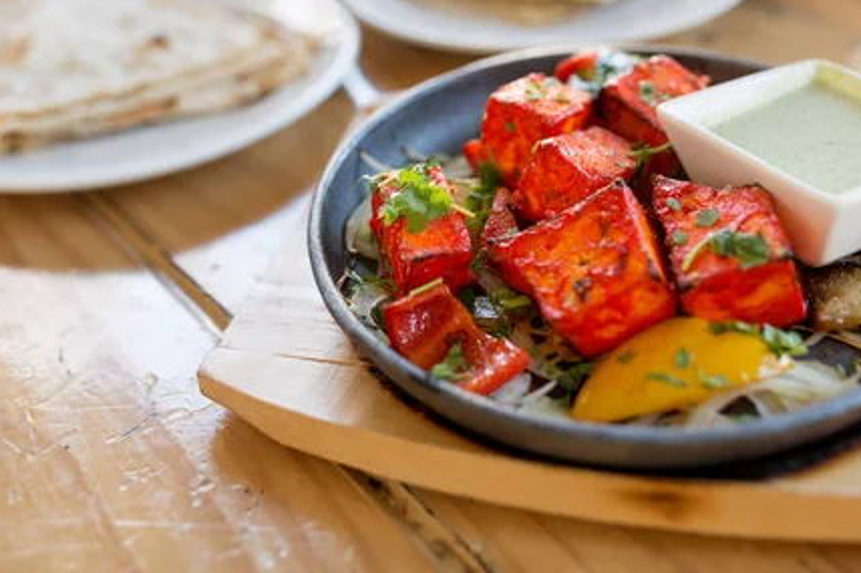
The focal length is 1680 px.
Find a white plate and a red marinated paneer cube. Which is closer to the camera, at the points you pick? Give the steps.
White plate: at (592, 25), depth ≈ 71.0 cm
Red marinated paneer cube: at (592, 270), depth ≈ 45.3 cm
Compare the depths: 45.3 < 71.0
Answer: red marinated paneer cube
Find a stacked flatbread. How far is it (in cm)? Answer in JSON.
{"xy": [109, 63], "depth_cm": 64.9}
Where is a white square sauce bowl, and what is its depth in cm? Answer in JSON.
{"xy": [823, 206], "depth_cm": 45.5}
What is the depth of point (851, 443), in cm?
43.7
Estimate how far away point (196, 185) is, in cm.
62.8
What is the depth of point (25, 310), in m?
0.556
